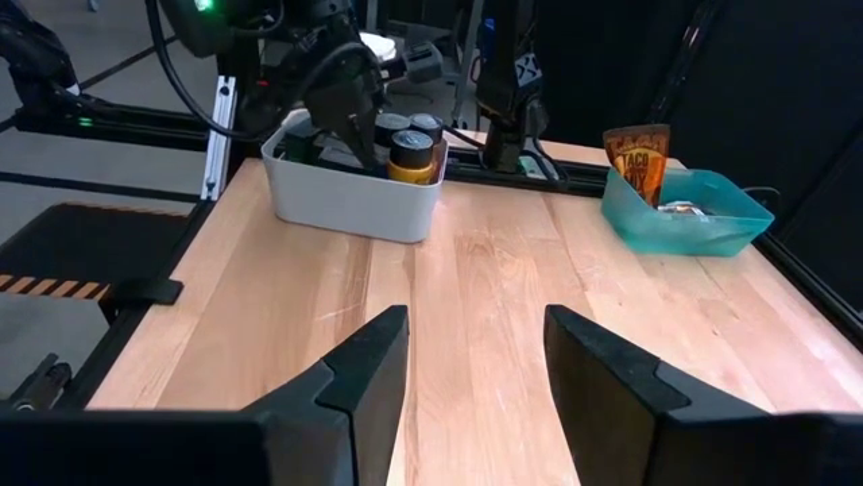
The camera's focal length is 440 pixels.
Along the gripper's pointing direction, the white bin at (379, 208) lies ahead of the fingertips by 34.9 cm.
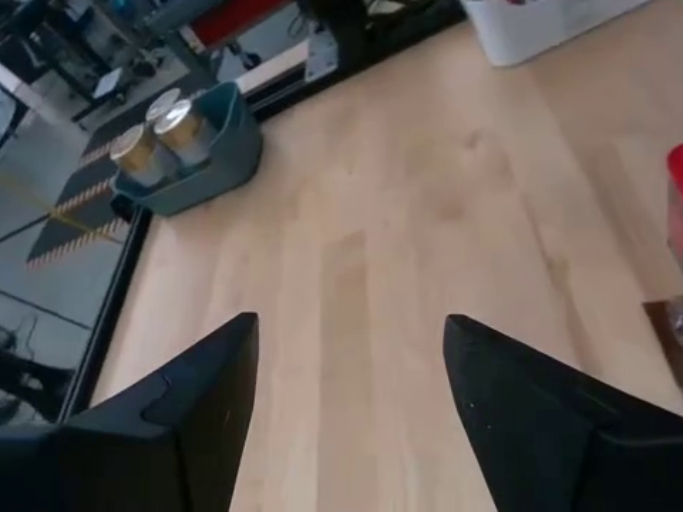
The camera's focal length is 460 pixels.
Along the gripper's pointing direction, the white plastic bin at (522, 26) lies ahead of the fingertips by 38.4 cm.
